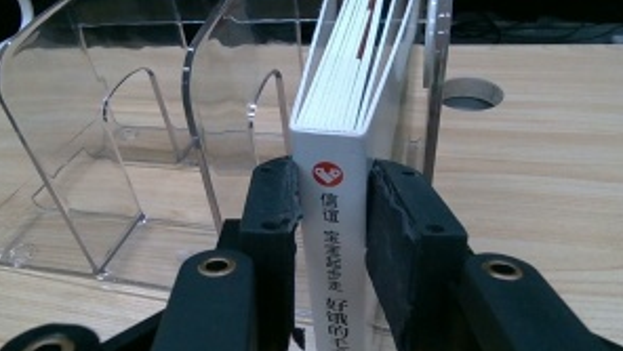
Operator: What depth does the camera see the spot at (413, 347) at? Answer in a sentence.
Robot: The range from the camera to the spot at (413, 347) is 8.0 cm.
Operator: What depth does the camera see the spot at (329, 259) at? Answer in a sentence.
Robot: The range from the camera to the spot at (329, 259) is 11.5 cm.
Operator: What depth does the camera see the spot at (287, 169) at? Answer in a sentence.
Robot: The range from the camera to the spot at (287, 169) is 9.5 cm.
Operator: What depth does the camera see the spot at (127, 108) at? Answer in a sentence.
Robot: The range from the camera to the spot at (127, 108) is 38.1 cm.
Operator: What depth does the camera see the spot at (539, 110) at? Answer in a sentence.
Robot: The range from the camera to the spot at (539, 110) is 32.4 cm.
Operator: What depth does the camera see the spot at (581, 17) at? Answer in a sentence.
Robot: The range from the camera to the spot at (581, 17) is 187.1 cm.
